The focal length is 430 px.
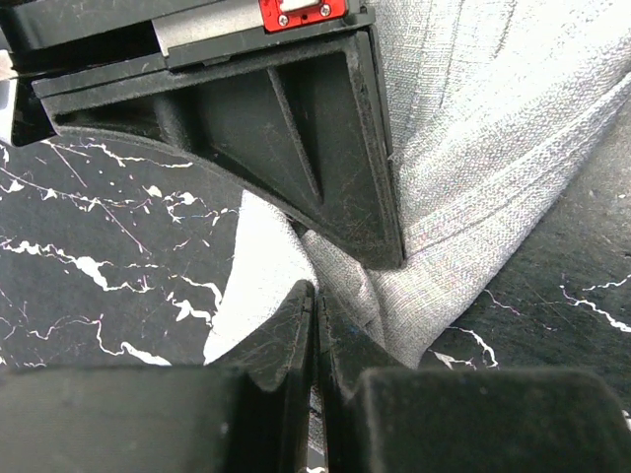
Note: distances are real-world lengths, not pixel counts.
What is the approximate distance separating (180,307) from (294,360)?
0.497ft

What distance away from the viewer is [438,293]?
0.15 meters

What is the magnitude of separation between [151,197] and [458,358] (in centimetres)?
16.5

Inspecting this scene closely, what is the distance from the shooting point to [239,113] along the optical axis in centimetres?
13.2

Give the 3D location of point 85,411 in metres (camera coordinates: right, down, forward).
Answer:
(-0.017, 0.013, 0.032)

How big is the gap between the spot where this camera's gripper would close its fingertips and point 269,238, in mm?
31

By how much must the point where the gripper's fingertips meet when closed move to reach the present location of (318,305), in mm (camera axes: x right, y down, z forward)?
(1, 4, -8)

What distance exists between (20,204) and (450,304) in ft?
0.87

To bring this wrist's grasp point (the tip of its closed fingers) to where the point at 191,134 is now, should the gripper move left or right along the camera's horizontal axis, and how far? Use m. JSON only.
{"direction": "left", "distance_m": 0.038}

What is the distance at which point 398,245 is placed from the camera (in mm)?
145

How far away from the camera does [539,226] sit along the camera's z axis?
14.5 cm

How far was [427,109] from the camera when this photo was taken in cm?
14.8

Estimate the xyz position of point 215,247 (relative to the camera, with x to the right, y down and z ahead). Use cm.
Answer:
(-4.8, 0.5, 20.5)

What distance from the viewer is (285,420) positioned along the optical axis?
0.184ft

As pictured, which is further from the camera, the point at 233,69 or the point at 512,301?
the point at 512,301

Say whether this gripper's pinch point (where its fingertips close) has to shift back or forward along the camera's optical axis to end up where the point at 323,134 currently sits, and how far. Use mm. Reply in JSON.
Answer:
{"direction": "back", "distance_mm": 20}

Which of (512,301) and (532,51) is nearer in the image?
(532,51)

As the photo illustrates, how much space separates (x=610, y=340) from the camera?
139mm

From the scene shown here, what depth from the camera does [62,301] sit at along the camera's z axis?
0.26 meters

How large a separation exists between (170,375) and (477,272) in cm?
13.4

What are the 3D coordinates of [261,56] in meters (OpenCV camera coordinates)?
(-0.013, -0.045, 0.107)

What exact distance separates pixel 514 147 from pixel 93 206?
0.21 m

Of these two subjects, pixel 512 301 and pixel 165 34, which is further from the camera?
pixel 512 301

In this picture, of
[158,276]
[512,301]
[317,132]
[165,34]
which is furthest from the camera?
[158,276]

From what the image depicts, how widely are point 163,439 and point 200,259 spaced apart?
0.608 feet

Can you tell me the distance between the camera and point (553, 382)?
33 mm

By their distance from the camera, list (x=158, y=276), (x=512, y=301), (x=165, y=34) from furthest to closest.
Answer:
(x=158, y=276) > (x=512, y=301) > (x=165, y=34)
